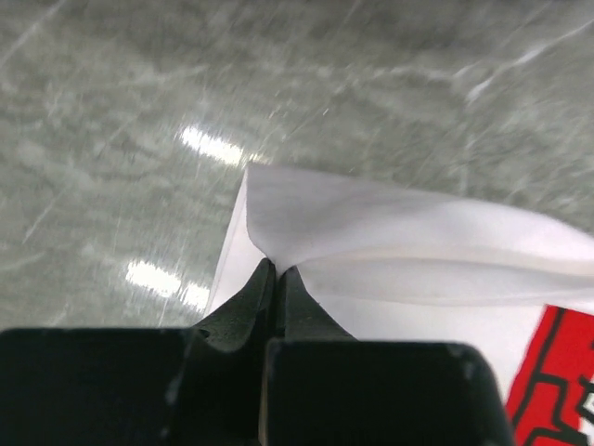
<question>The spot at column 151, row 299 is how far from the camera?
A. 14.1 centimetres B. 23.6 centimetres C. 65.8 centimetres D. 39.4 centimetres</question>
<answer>B</answer>
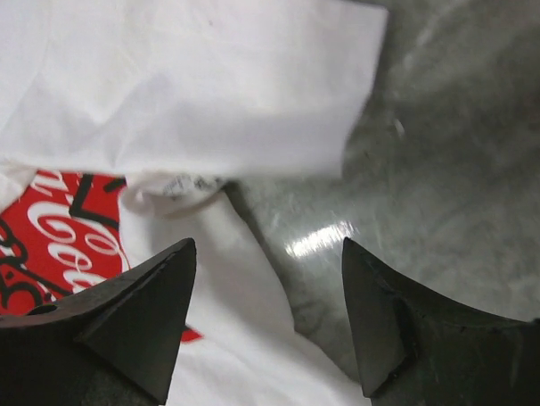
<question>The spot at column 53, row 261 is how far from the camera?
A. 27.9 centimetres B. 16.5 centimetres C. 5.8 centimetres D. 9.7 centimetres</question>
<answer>A</answer>
